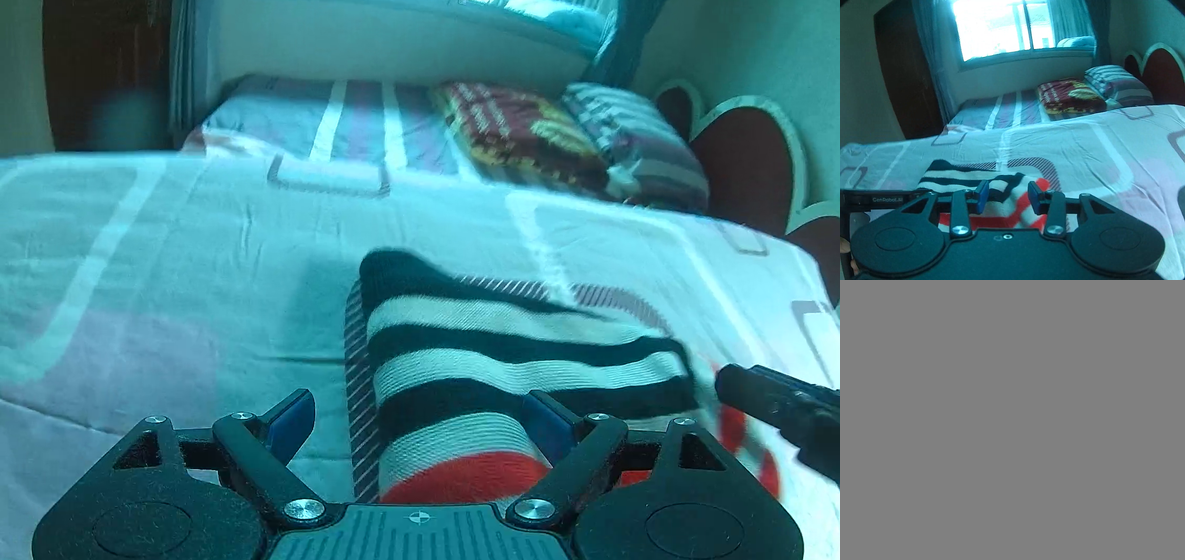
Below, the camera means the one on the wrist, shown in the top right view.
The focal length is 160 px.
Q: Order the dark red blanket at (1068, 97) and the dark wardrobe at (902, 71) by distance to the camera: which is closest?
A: dark red blanket
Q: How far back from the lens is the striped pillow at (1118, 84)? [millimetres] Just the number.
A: 993
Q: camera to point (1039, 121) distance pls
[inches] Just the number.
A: 42.7
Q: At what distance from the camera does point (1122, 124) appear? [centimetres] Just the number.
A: 34.3
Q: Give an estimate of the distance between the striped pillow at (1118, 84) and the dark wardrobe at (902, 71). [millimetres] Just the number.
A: 2473
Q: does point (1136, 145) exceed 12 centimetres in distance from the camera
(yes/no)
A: Yes.
